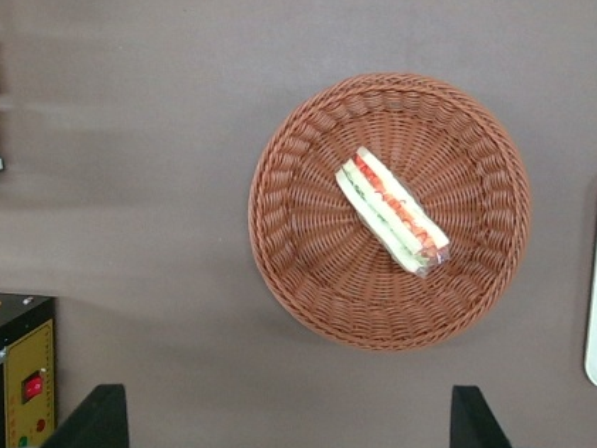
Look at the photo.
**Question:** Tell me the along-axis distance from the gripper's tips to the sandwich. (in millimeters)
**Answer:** 373mm

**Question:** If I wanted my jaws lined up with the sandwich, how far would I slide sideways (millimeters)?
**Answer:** right by 69mm

